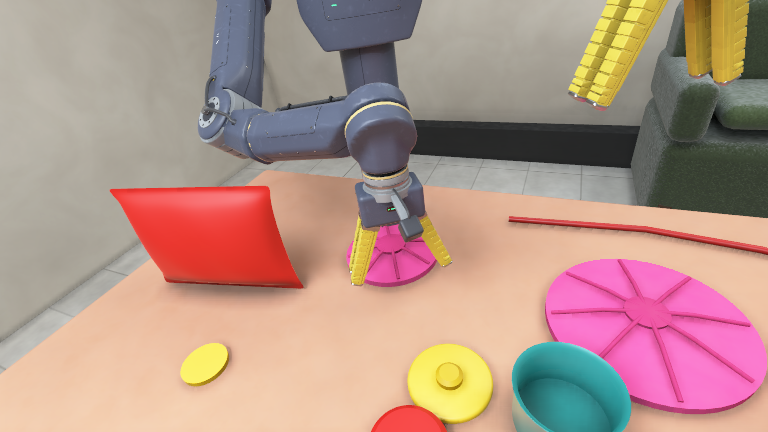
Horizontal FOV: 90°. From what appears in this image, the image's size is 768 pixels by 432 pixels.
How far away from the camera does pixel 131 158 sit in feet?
7.301

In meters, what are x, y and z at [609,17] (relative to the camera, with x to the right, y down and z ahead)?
(0.211, -0.186, 0.358)

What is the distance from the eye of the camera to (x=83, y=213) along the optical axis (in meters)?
2.032

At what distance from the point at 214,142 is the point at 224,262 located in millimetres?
207

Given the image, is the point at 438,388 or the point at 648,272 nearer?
the point at 438,388

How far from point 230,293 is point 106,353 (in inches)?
8.26

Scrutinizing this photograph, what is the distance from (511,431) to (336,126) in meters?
0.427

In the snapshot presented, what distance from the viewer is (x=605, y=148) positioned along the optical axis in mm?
2285

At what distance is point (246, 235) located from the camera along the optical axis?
61.1cm

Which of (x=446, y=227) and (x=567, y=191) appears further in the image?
(x=567, y=191)

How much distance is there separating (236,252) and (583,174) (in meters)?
2.237

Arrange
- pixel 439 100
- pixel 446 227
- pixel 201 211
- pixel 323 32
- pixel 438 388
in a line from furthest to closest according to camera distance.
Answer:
1. pixel 439 100
2. pixel 323 32
3. pixel 446 227
4. pixel 201 211
5. pixel 438 388

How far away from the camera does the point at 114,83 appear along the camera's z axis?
82.34 inches

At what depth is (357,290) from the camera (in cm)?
68.2

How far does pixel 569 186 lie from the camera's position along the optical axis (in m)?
2.220

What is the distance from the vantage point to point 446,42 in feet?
8.107

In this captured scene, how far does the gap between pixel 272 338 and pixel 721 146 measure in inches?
71.32

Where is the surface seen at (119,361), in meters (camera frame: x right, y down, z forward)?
(-0.429, 0.236, 0.621)

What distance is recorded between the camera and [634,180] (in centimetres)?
205.7

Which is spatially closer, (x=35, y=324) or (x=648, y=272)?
(x=648, y=272)

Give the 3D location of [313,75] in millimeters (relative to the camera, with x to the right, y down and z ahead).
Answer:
(-553, -1101, 2999)

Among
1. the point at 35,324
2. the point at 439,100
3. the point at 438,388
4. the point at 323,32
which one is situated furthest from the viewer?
the point at 439,100

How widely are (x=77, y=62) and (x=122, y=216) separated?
2.722 feet
